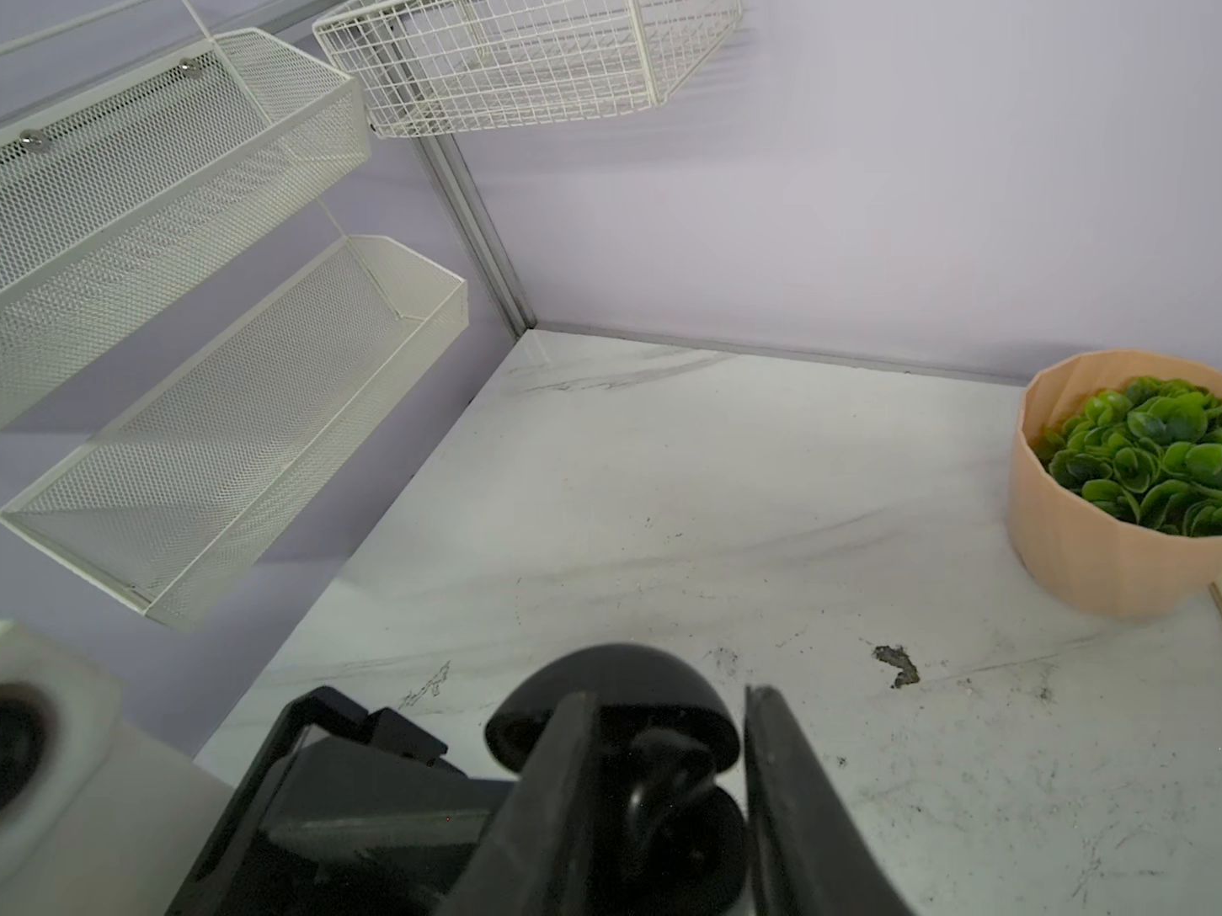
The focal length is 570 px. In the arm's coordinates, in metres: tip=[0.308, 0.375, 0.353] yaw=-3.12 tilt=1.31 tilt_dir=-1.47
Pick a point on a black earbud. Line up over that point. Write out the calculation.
Black earbud: at (659, 788)
Spot straight below the gripper: (668, 730)
Offset right in the image: about -0.003 m
Offset up in the image: about -0.007 m
Image right, in the arm's axes = (cos(yaw), sin(yaw)) = (cos(-3.12), sin(-3.12)) = (-1.000, -0.022)
Image up, in the arm's axes = (-sin(yaw), cos(yaw)) = (0.022, -1.000)
Move = offset right * image right + offset up * image up = -0.003 * (-1.000, -0.022) + (-0.007) * (0.022, -1.000) = (0.003, 0.007) m
New position = tip + move = (0.308, 0.375) + (0.003, 0.007) = (0.311, 0.382) m
Distance to move = sqrt(0.003^2 + 0.007^2) = 0.008 m
Lined up already (within 0.02 m)? 0.008 < 0.02, so yes
